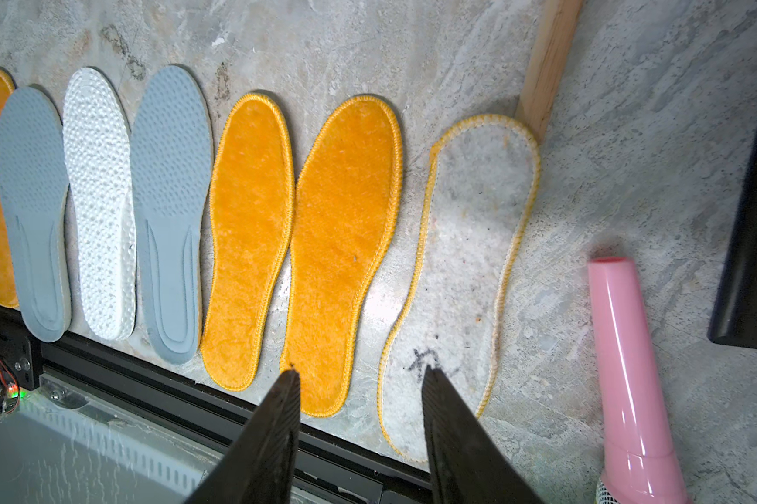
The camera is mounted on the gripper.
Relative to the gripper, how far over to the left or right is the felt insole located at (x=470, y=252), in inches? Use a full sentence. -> The left/right gap between the gripper fingers and the felt insole located at (x=470, y=252) measures 3.0 inches to the right.
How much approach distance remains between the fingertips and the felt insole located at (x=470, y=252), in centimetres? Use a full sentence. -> Counting only the direction the gripper points, the felt insole located at (x=470, y=252) is ahead of the jaw tips by 11.4 centimetres.
